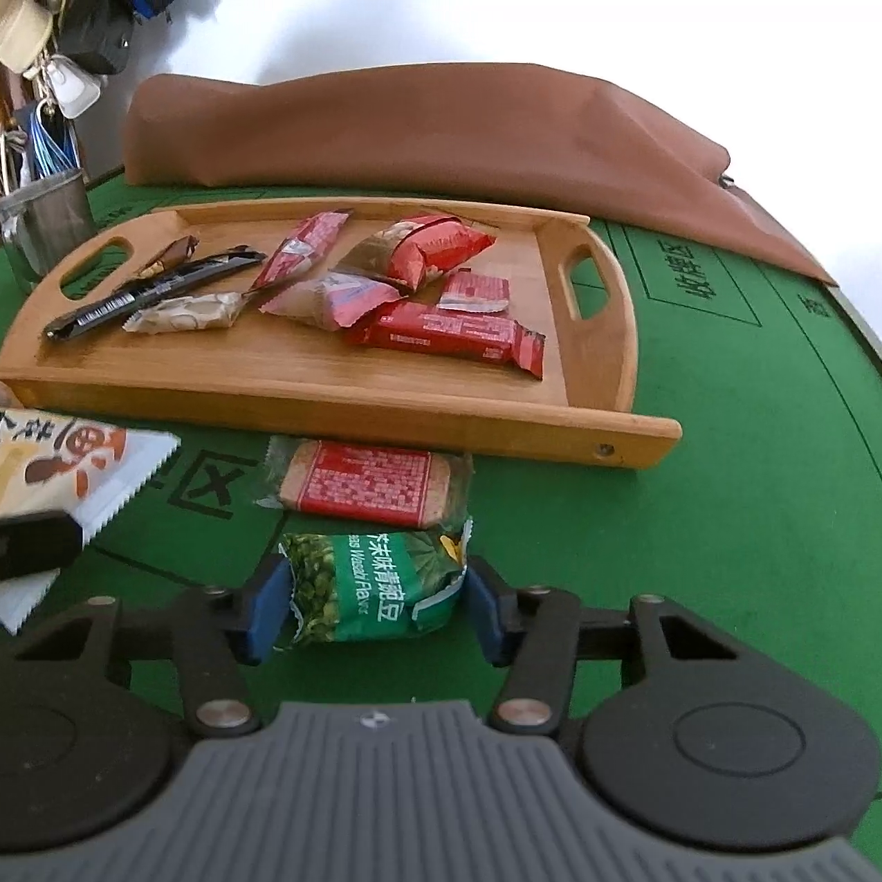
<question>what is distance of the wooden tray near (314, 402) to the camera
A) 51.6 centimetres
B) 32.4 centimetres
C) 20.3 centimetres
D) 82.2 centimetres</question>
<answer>C</answer>
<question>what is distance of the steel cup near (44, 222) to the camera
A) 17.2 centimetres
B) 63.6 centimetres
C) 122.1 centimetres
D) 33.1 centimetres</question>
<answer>D</answer>
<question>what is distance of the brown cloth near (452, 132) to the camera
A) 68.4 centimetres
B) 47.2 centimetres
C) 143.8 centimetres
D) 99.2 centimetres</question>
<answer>B</answer>
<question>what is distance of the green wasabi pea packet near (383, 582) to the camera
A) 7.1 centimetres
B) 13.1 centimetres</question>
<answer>B</answer>
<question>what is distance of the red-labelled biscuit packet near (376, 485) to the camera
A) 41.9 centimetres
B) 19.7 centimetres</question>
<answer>B</answer>
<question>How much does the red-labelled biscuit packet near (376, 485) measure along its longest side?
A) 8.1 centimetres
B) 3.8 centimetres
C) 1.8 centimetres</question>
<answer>A</answer>
